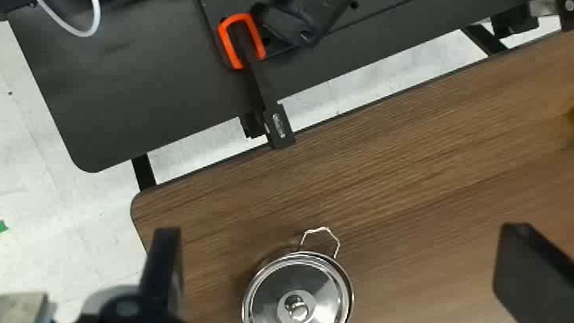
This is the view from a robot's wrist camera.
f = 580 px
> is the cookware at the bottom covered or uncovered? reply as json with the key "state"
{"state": "covered"}
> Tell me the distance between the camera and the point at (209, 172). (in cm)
Approximately 52.1 centimetres.
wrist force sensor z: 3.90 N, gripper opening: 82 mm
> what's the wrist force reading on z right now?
3.90 N
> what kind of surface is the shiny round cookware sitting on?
it's sitting on a brown wood-grain tabletop.
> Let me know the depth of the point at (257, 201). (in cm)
Around 53.3 centimetres.
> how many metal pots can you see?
there is one metal pot.
